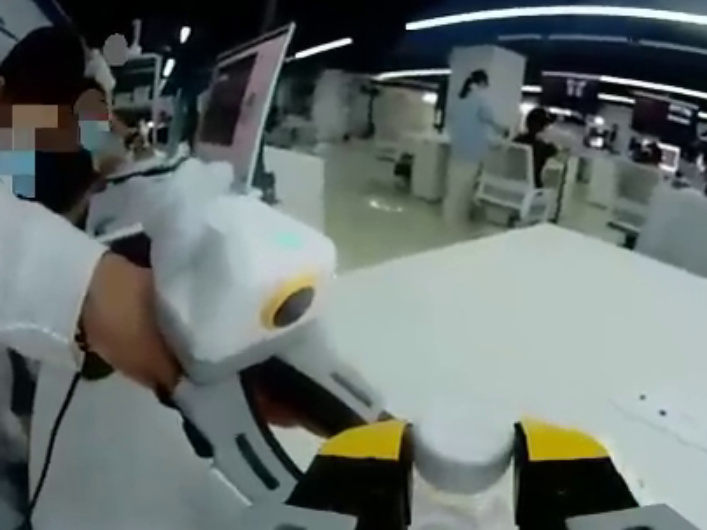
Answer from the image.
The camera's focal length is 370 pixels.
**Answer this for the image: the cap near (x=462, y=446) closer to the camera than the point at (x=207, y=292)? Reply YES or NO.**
YES

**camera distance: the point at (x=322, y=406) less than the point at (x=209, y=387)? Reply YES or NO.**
NO

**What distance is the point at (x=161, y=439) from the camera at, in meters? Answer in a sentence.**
The point at (x=161, y=439) lies at roughly 0.290 m from the camera.

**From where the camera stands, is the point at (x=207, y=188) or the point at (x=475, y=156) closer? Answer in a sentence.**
In this photo, of the point at (x=207, y=188) and the point at (x=475, y=156), the one closer to the camera is the point at (x=207, y=188).

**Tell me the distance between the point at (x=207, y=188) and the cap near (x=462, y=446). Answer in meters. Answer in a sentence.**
The direct distance between the point at (x=207, y=188) and the cap near (x=462, y=446) works out to 0.126 m.

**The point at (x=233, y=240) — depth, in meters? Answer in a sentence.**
Measured from the camera, the point at (x=233, y=240) is 0.130 m away.

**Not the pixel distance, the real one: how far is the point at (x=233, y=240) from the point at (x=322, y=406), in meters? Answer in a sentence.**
As the crow flies, the point at (x=233, y=240) to the point at (x=322, y=406) is 0.101 m.

